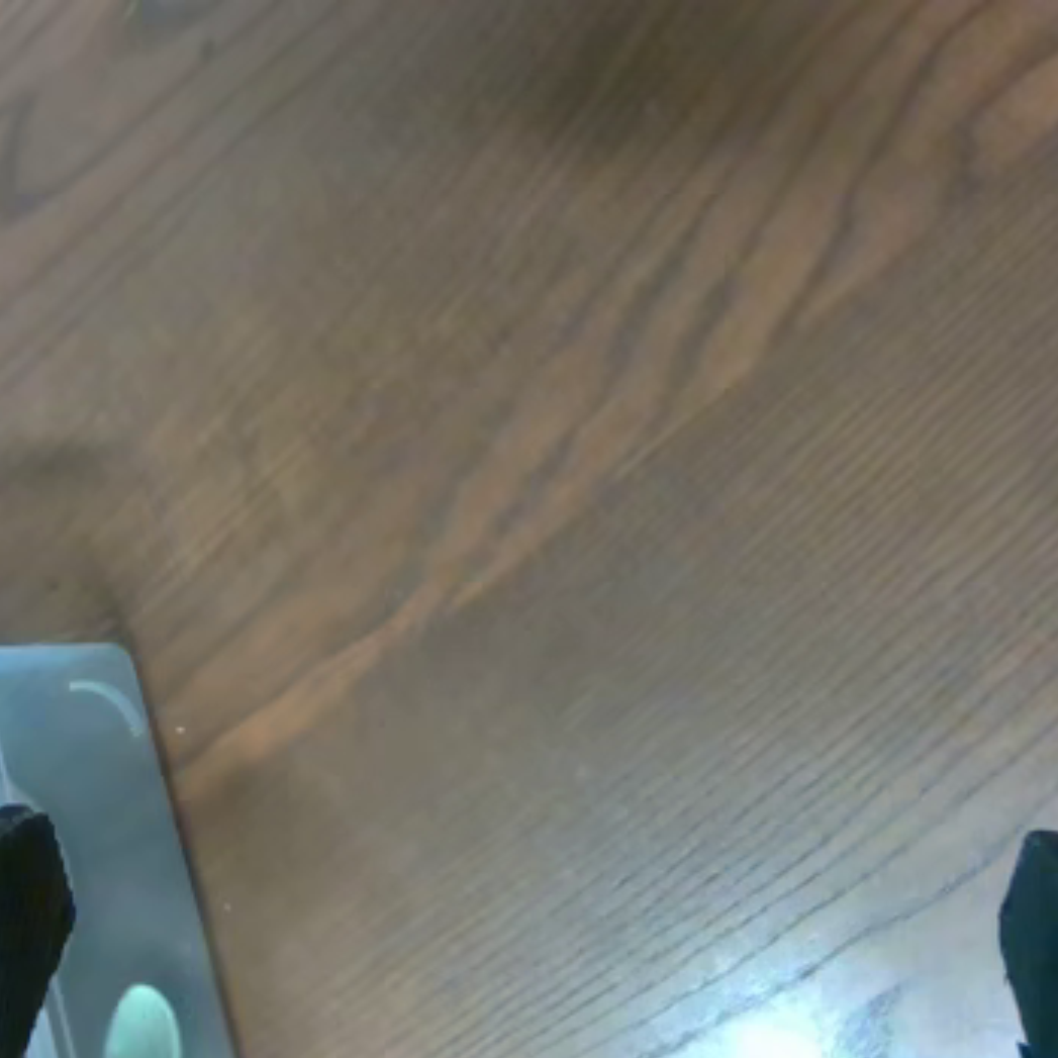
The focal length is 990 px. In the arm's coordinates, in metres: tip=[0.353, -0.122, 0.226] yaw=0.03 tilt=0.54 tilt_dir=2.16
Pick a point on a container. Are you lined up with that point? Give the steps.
Container: pixel (7, 726)
Spot straight below the gripper: (743, 667)
Offset right in the picture ~ -0.220 m
Offset up in the picture ~ -0.019 m
Picture right, in the arm's axes = (cos(yaw), sin(yaw)) = (cos(0.03), sin(0.03)) = (1.000, 0.030)
Picture up, in the arm's axes = (-sin(yaw), cos(yaw)) = (-0.030, 1.000)
Move = offset right * picture right + offset up * picture up = -0.220 * (1.000, 0.030) + (-0.019) * (-0.030, 1.000) = (-0.219, -0.026) m
Target = tip + move = (0.353, -0.122) + (-0.219, -0.026) = (0.134, -0.148) m
Distance to move = sqrt((-0.219)**2 + (-0.026)**2) = 0.221 m
Lined up (within 0.02 m)? 0.221 >= 0.02, so no
